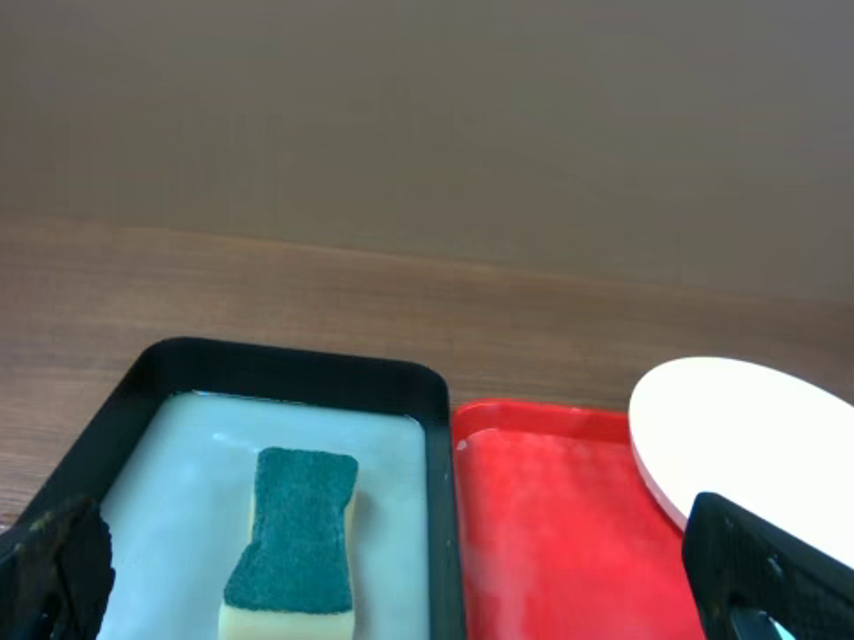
<question>Gripper tips nearest to the white plate seen at (x=746, y=436) or the sponge?</question>
<answer>the sponge</answer>
